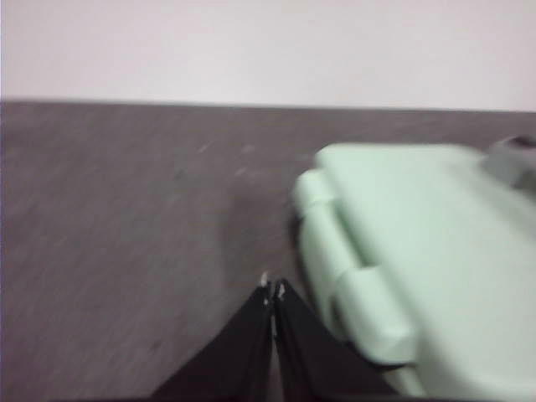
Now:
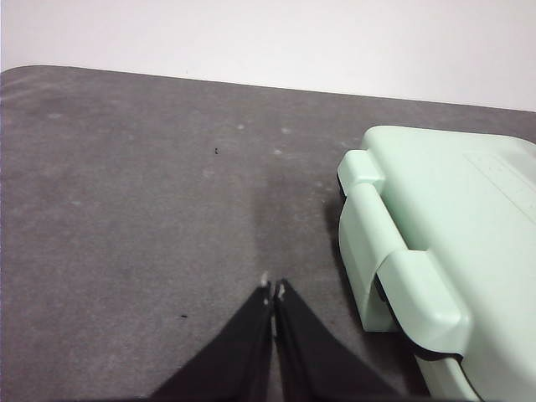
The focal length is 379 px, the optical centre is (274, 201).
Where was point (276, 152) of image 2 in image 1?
[239, 171]
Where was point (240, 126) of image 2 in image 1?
[202, 149]
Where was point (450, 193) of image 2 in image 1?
[396, 208]
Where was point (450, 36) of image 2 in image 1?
[396, 47]
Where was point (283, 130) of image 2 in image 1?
[244, 149]
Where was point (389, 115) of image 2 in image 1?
[345, 126]
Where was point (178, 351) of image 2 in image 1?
[153, 384]
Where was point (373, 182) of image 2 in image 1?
[328, 202]
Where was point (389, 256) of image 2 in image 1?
[343, 275]
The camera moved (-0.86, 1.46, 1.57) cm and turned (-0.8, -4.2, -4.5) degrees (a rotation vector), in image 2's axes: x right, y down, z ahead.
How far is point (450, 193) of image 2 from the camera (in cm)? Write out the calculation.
Same point in image 1: (396, 208)
Lens distortion: small
With the camera's turn undone = (396, 208) rotated by (0.8, 4.2, 4.5) degrees = (427, 214)
Disparity in x = 427 − 450 = -23 px
Pixels from centre = 427 − 274 = 153 px
Depth = (focal length × move right − pixels from centre × move ahead) ÷ disparity = (379 × (-0.86) − 153 × 1.57) ÷ (-23) = (-325.94 − 240.21) ÷ (-23) = -566.15 ÷ (-23) = 24.6 cm
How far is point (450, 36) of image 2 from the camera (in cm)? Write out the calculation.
Same point in image 1: (396, 47)
Lens distortion: small
With the camera's turn undone = (396, 47) rotated by (0.8, 4.2, 4.5) degrees = (441, 48)
Disparity in y = 48 − 36 = 12 px
Pixels from centre = 48 − 201 = -153 px
Depth = (focal length × move down − pixels from centre × move ahead) ÷ disparity = (379 × 1.46 − (-153) × 1.57) ÷ 12 = (553.34 − (-240.21)) ÷ 12 = 793.55 ÷ 12 = 66.1 cm
